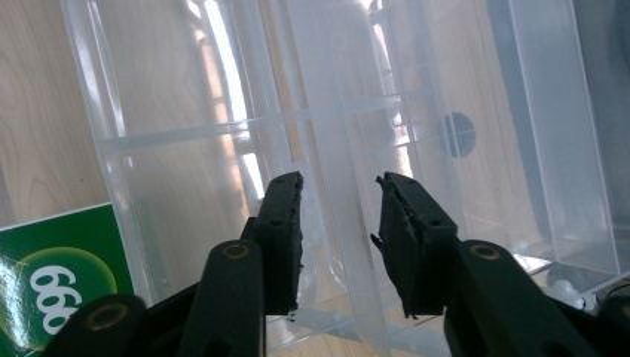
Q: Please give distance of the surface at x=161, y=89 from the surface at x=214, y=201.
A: 4.0 in.
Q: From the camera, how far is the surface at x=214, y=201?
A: 10.1 in.
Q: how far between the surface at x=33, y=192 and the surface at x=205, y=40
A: 6.9 in.
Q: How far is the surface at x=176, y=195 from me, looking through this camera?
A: 10.0 in.
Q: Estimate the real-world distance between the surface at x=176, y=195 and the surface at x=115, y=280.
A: 3.5 in.
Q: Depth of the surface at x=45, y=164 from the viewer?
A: 9.3 in.
